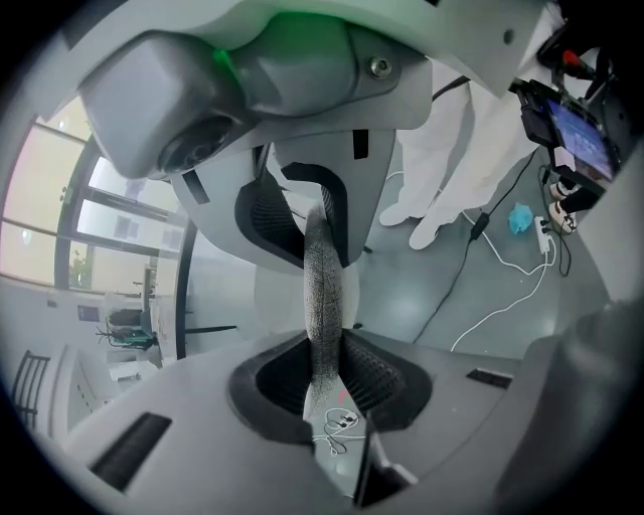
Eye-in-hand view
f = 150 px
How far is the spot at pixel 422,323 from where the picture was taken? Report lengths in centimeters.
In camera coordinates, the spot at pixel 422,323 has a depth of 67.6 centimeters.

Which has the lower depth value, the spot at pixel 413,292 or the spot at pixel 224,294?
Of the spot at pixel 413,292 and the spot at pixel 224,294, nearest the camera position is the spot at pixel 413,292.

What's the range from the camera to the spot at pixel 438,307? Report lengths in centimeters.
From the lens, the spot at pixel 438,307 is about 65.3 centimeters away.

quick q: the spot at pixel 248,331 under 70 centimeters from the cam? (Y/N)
N

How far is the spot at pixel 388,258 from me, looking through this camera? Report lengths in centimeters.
The depth at the spot at pixel 388,258 is 80.6 centimeters.

